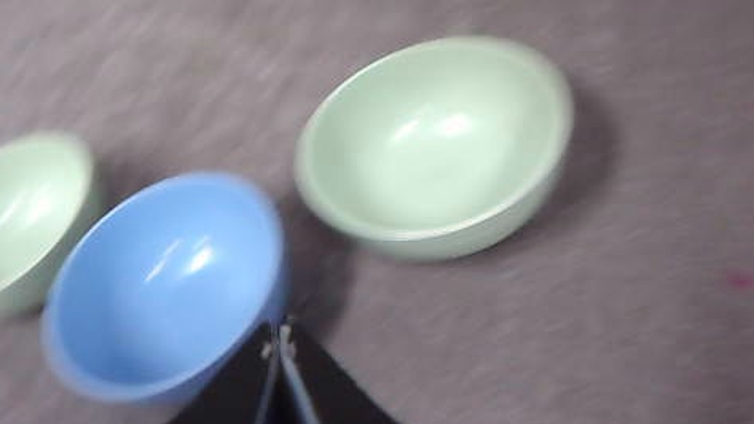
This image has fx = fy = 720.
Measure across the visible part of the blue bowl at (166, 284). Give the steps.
True size ≈ 13.9 cm
Opposite edges: (62, 380), (269, 201)
Apparent size = √((269 − 62)² + (380 − 201)²) = 274 px
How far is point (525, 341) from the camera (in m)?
0.334
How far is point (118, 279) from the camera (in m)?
0.431
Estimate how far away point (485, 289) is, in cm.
36.0
